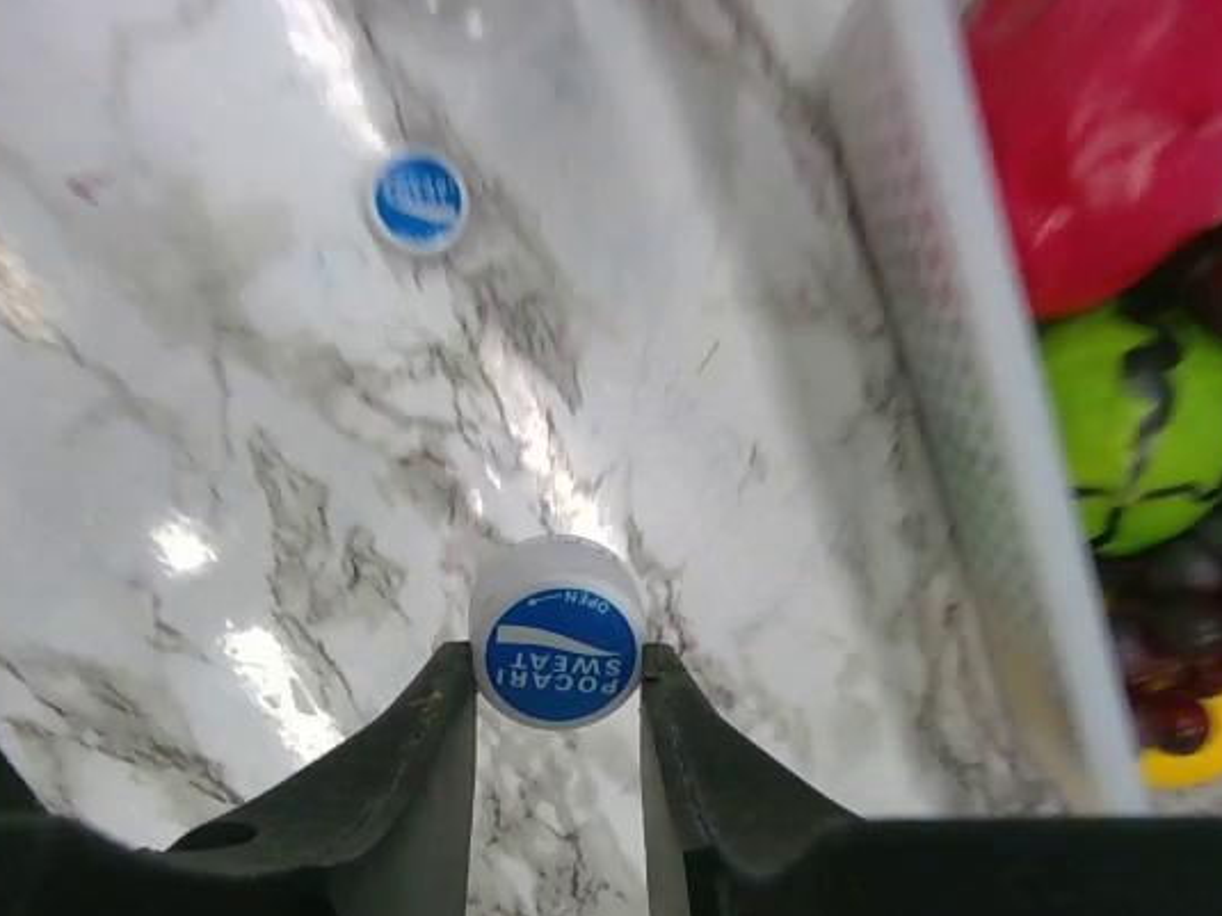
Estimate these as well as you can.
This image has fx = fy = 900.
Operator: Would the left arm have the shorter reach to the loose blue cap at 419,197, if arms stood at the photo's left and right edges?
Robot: yes
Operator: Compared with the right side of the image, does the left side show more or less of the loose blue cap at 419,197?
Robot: more
